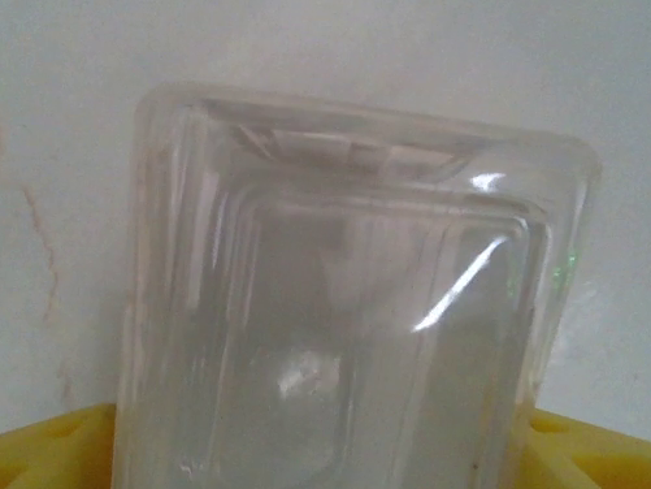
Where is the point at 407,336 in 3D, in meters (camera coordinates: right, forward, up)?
(0.020, 0.130, -0.023)

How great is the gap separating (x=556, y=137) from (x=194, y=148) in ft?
0.301

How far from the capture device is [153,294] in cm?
12.2

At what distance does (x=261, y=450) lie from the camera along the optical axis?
0.402ft

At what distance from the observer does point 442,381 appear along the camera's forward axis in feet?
0.431

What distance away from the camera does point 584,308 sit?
13.9cm

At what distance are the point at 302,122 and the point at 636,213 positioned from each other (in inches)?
3.62

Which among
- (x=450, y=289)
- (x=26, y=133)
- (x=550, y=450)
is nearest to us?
(x=550, y=450)

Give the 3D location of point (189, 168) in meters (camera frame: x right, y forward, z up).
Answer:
(-0.033, 0.120, 0.018)

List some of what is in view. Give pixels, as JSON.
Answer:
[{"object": "small clear plastic bottle", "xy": [350, 343]}]

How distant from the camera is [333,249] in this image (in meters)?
0.126

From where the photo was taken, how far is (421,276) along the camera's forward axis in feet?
0.429

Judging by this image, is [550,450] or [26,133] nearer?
[550,450]

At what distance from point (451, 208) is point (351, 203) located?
1.04 inches

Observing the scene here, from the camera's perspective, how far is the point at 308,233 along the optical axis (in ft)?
0.408

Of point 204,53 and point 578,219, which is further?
point 578,219

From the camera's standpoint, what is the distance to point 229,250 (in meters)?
0.122

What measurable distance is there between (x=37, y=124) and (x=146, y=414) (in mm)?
72
